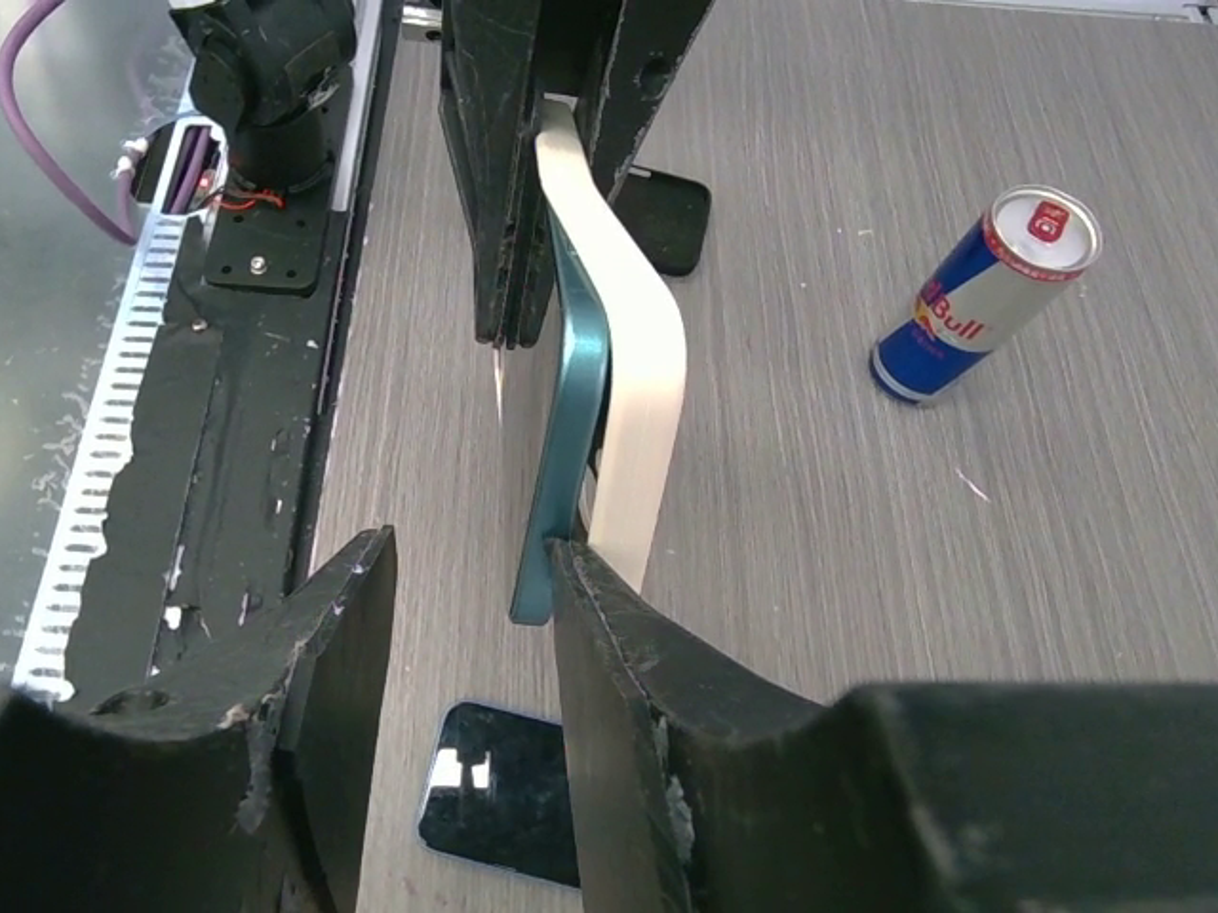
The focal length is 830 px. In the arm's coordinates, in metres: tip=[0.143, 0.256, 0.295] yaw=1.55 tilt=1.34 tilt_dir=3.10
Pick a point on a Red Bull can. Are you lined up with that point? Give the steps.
Red Bull can: pixel (1030, 246)
Going straight down, the gripper lands at: (449, 745)
Error right in the picture ≈ 0.266 m
Error up in the picture ≈ 0.208 m
Picture right, in the arm's axes = (cos(yaw), sin(yaw)) = (cos(1.55), sin(1.55)) = (0.021, 1.000)
Picture up, in the arm's axes = (-sin(yaw), cos(yaw)) = (-1.000, 0.021)
Move = error right * picture right + error up * picture up = 0.266 * (0.021, 1.000) + 0.208 * (-1.000, 0.021) = (-0.202, 0.270) m
Target = tip + move = (0.143, 0.256) + (-0.202, 0.270) = (-0.059, 0.526) m
Distance to move = sqrt((-0.202)^2 + 0.270^2) = 0.337 m
Lined up (within 0.02 m)? 0.337 >= 0.02, so no
